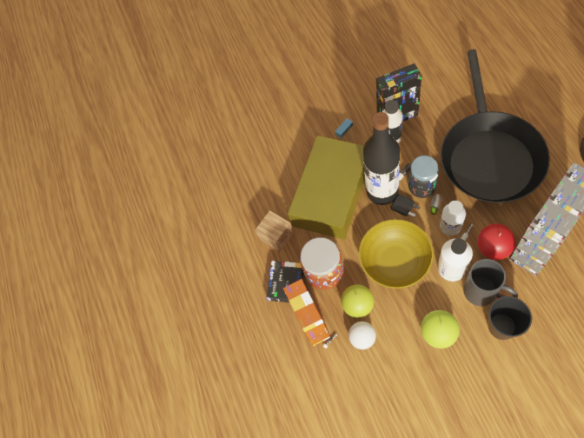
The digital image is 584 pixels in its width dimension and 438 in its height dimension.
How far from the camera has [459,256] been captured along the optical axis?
1103mm

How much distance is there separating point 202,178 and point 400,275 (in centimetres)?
54.9

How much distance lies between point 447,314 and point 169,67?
101.2 cm

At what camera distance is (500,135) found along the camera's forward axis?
1322mm

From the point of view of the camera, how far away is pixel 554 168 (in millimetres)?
1271

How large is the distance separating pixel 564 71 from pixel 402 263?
2.136 ft

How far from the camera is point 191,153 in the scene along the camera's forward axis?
4.734 ft

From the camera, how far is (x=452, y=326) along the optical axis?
3.607ft

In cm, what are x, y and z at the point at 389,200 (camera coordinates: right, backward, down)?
(22.6, -128.5, -4.3)

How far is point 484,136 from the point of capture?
1.327 metres

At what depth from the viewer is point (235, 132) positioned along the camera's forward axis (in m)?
1.448

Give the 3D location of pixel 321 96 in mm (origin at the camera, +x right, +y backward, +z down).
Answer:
(78, -1453, -321)

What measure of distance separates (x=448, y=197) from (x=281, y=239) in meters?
0.400

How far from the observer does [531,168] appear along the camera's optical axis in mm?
1275

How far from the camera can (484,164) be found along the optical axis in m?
1.297

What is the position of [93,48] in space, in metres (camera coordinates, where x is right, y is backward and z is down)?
(-0.581, -1.646, -0.500)
